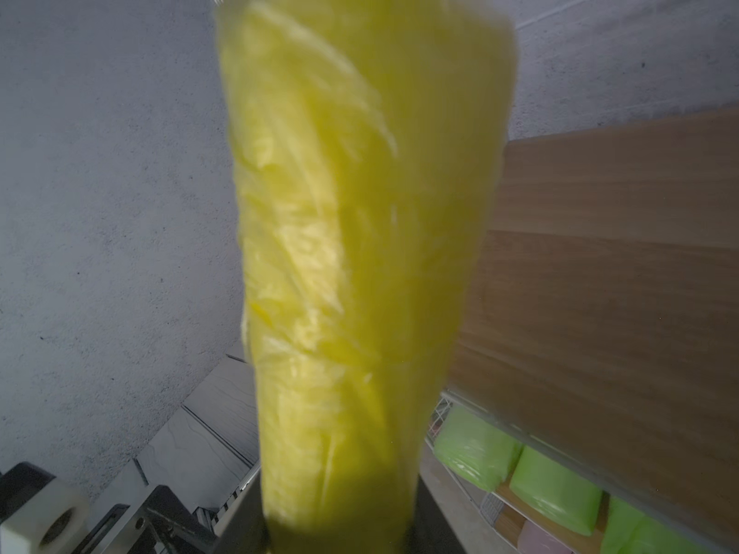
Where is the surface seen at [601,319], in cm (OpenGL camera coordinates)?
(9.5, -1.7, -13.9)

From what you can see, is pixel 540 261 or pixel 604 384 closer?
pixel 604 384

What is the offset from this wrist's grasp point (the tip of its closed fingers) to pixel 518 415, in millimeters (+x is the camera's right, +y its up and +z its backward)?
(67, 4, -36)

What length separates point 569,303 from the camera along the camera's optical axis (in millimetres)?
149

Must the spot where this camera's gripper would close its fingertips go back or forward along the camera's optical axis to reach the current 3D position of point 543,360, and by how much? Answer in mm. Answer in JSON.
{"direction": "forward", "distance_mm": 45}

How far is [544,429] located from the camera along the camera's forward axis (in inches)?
4.77

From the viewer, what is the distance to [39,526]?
0.482 feet

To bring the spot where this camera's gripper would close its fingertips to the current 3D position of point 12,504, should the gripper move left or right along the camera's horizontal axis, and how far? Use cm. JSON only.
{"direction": "left", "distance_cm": 19.1}

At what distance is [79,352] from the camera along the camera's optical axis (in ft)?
1.537

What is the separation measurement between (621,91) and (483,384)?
1.096 feet

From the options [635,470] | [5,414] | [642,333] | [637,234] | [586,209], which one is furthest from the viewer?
[5,414]

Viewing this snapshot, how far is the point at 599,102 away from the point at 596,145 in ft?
0.586

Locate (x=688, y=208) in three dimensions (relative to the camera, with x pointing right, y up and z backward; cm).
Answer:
(14.1, 2.8, -15.5)

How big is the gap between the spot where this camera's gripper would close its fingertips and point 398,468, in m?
0.036

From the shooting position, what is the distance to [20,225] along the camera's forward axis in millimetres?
406

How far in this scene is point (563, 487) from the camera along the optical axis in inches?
7.91

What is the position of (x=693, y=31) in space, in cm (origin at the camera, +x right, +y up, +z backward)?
(24.7, 17.6, -27.7)

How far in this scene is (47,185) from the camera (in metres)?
0.419

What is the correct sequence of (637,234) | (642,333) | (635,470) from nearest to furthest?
(635,470) → (642,333) → (637,234)

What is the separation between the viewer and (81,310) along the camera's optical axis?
1.518 feet

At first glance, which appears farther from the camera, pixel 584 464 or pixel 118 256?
pixel 118 256

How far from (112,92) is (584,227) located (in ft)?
2.058

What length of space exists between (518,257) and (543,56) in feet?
0.892

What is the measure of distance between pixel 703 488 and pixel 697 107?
337 mm

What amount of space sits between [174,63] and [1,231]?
349 millimetres

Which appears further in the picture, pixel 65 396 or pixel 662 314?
pixel 65 396

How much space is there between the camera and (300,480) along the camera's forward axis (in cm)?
6.1
